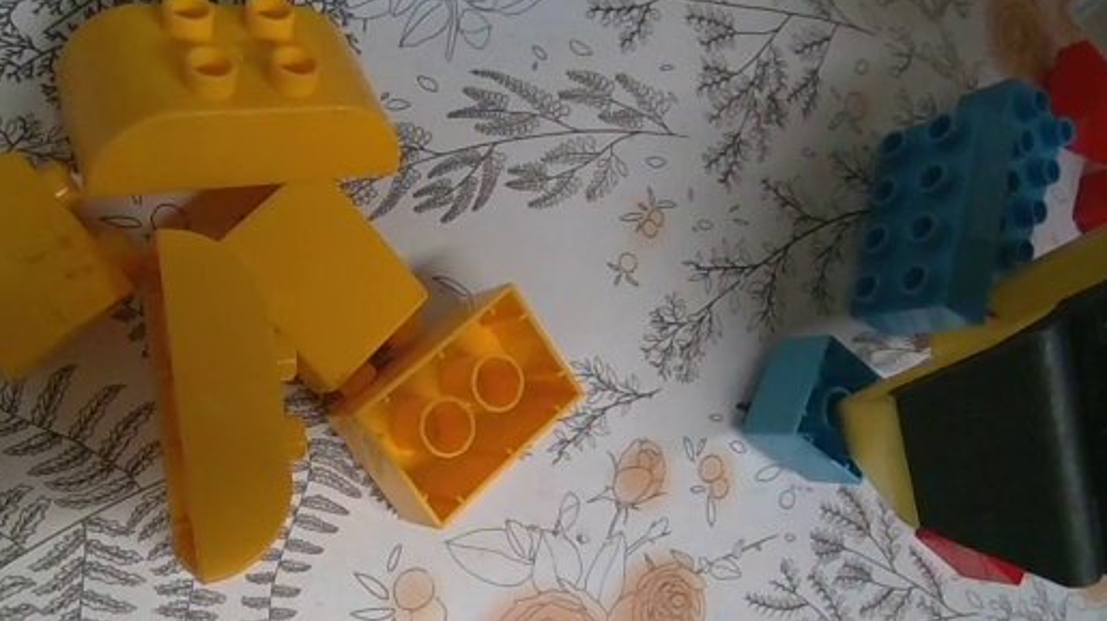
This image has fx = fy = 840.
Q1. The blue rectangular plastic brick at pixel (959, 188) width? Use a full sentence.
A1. The physical width of the blue rectangular plastic brick at pixel (959, 188) comes out to 1.9 inches.

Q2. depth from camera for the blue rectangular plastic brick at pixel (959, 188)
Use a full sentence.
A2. The z-distance from the camera to the blue rectangular plastic brick at pixel (959, 188) is 9.5 inches.

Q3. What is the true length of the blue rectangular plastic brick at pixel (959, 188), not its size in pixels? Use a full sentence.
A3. The actual length of the blue rectangular plastic brick at pixel (959, 188) is close to 3.1 inches.

